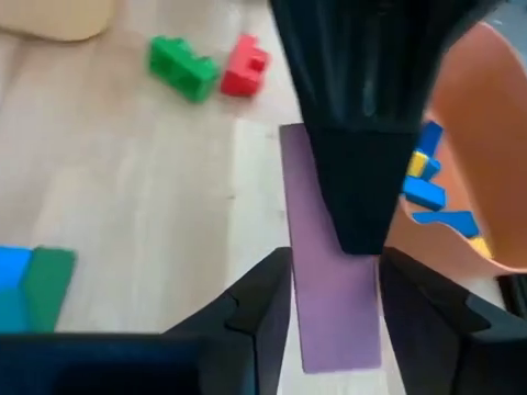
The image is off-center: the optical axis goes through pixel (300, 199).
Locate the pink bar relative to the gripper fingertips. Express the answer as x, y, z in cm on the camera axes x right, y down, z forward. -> (-0.1, 0.3, -0.8)
